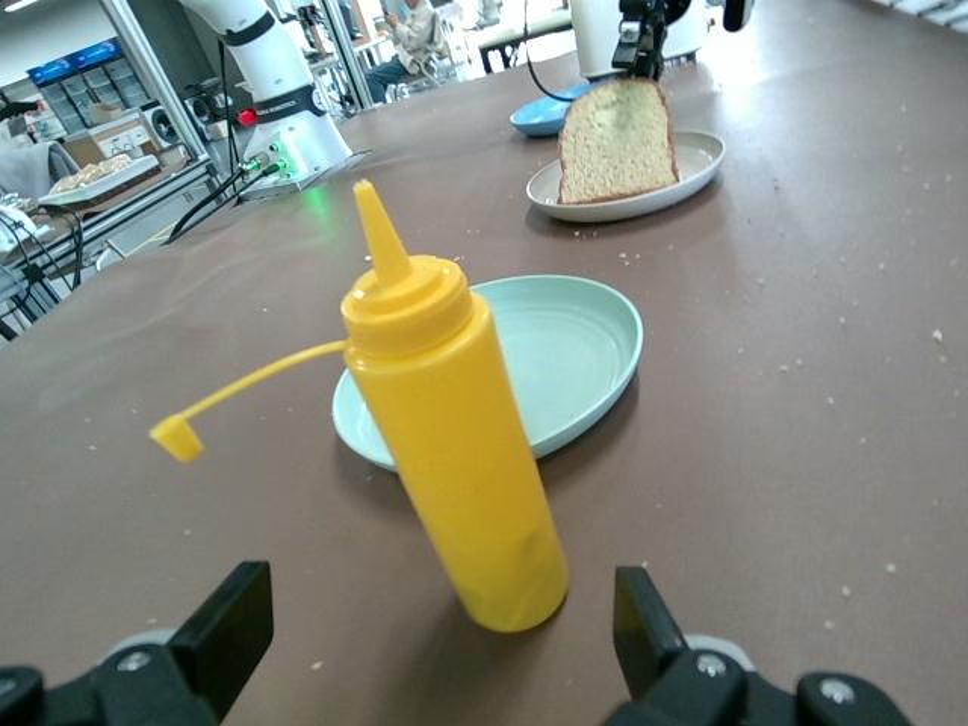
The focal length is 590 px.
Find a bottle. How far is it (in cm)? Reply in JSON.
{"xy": [425, 362], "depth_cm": 16.3}
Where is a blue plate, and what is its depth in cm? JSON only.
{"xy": [569, 331], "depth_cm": 39.5}
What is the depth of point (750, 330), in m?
0.36
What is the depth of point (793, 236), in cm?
43.4
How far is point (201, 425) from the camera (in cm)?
44.8
